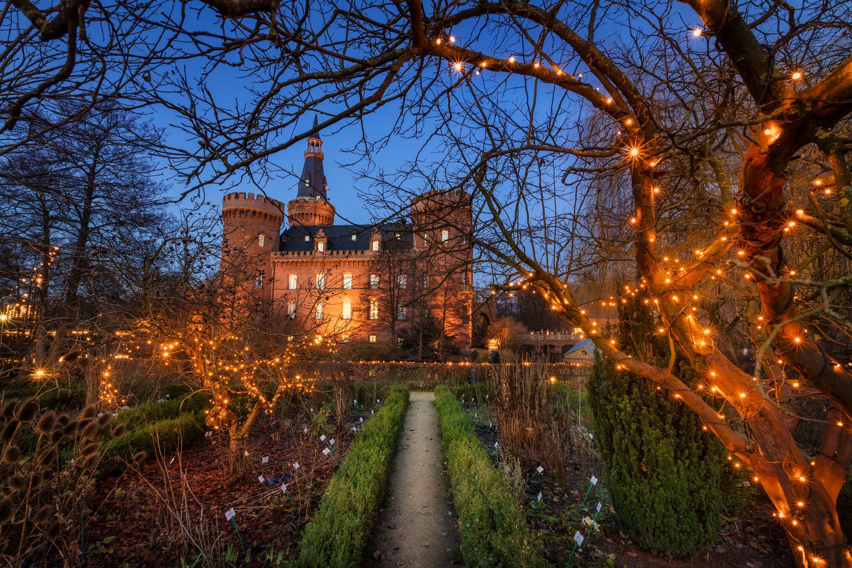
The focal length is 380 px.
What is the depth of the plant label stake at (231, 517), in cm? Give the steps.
Endpoints: (232, 507), (244, 552)
Real size ≈ 35.9 cm
Size in pixels = √((244 − 232)² + (552 − 507)²) = 47 px
Distance = focal length × real size ÷ size in pixels = 380 × 35.9 ÷ 47 = 290.3 cm
